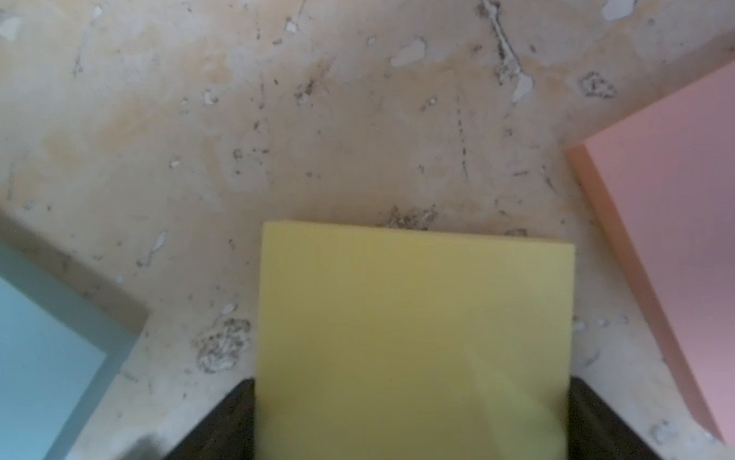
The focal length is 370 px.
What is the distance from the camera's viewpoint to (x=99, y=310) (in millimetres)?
105

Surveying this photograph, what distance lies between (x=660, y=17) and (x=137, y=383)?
0.544 ft

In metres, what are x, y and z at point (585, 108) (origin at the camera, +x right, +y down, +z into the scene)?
(0.058, -0.030, 0.090)

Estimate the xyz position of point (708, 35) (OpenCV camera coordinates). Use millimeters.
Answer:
(91, -48, 85)

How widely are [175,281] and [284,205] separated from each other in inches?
1.36

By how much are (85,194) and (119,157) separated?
13mm

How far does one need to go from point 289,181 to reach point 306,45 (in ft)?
0.112

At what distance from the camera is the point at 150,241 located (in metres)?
0.103

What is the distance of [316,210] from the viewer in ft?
0.323

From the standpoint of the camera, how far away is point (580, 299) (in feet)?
0.309

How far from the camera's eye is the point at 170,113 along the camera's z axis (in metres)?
0.100

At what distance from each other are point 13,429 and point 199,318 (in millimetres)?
45

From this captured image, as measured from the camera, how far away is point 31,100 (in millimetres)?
103

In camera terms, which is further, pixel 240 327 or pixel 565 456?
pixel 240 327

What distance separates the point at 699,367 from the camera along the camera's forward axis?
0.273 feet

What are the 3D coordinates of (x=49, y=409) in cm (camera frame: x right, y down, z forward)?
(-7.4, 3.8, 9.8)

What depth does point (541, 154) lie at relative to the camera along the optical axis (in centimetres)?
9.2

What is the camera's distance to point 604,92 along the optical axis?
0.292 ft

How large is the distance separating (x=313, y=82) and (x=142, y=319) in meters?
0.074
